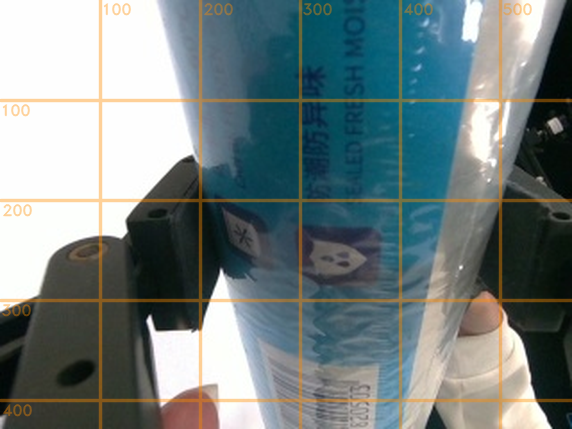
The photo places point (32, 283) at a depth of 0.20 m.
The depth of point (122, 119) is 0.32 m.
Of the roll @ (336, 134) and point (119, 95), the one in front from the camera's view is the roll @ (336, 134).
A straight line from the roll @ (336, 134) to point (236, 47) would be 0.02 m long.
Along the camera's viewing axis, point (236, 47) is 0.06 m out.
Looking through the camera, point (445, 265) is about 0.08 m away.
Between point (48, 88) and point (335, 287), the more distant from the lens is point (48, 88).
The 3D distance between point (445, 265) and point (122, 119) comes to 0.30 m.
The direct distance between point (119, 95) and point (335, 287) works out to 0.31 m.
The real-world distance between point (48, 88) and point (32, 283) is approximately 0.14 m.
